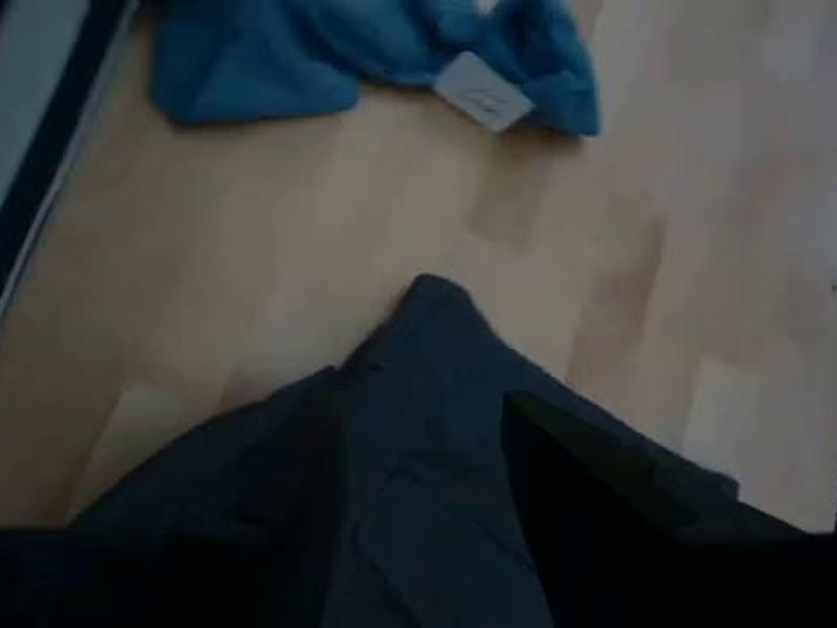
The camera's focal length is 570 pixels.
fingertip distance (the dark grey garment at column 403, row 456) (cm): 15.4
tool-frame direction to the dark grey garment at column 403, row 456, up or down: down
